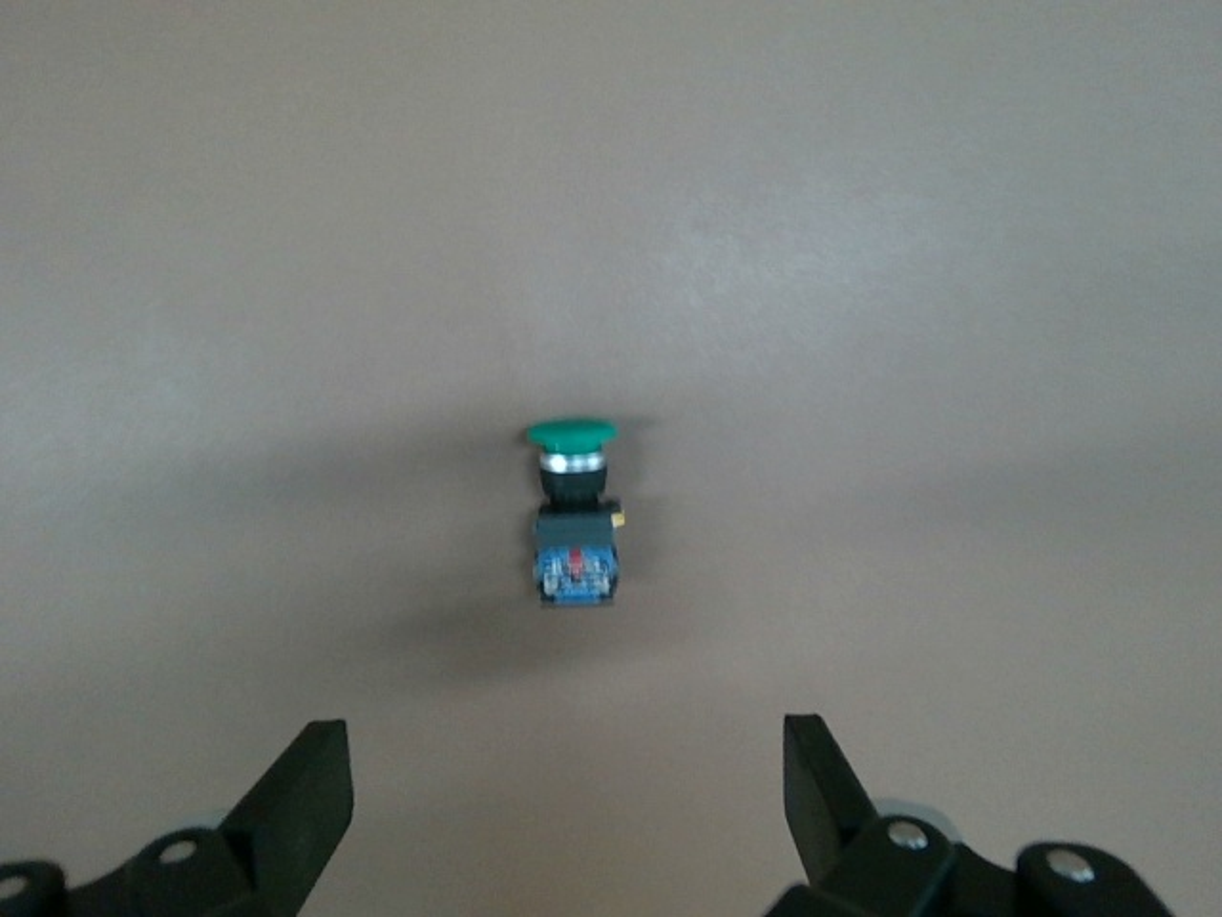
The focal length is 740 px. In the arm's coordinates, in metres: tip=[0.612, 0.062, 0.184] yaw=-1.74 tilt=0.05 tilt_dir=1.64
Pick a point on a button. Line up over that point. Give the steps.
Button: at (575, 520)
Going straight down, the gripper lands at: (602, 556)
Gap right in the image ≈ -0.011 m
Gap up in the image ≈ 0.015 m
Image right, in the arm's axes = (cos(yaw), sin(yaw)) = (cos(-1.74), sin(-1.74)) = (-0.168, -0.986)
Image up, in the arm's axes = (-sin(yaw), cos(yaw)) = (0.986, -0.168)
Move = gap right × image right + gap up × image up = -0.011 × (-0.168, -0.986) + 0.015 × (0.986, -0.168) = (0.017, 0.008) m
Goal = tip + move = (0.612, 0.062) + (0.017, 0.008) = (0.629, 0.070) m
Length of the move = √(0.017² + 0.008²) = 0.019 m
Lined up already (within 0.02 m)? 0.019 < 0.02, so yes
